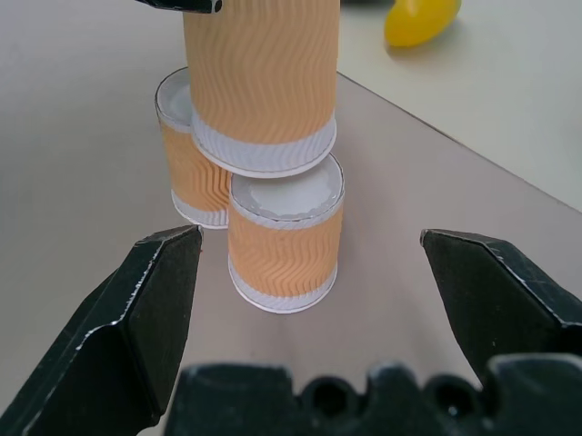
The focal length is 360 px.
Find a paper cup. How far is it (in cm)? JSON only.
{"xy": [261, 56], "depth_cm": 12.2}
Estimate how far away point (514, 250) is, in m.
0.073
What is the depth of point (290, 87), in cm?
13.2
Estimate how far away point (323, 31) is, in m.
0.124
